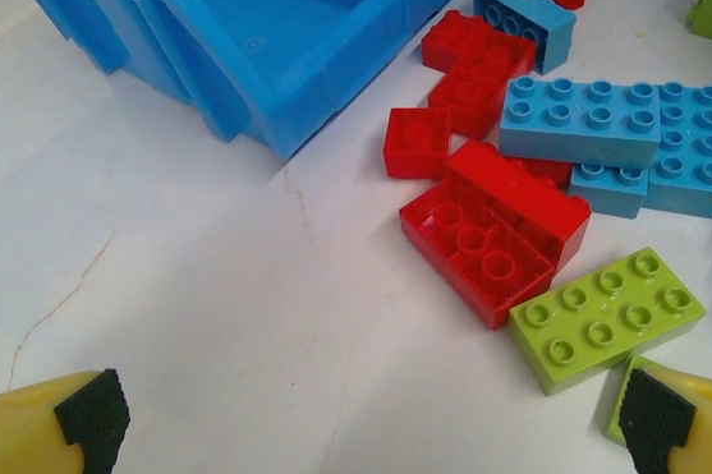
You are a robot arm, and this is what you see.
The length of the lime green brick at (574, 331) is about six centimetres.
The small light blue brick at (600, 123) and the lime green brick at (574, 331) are eight centimetres apart.
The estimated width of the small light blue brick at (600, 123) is four centimetres.
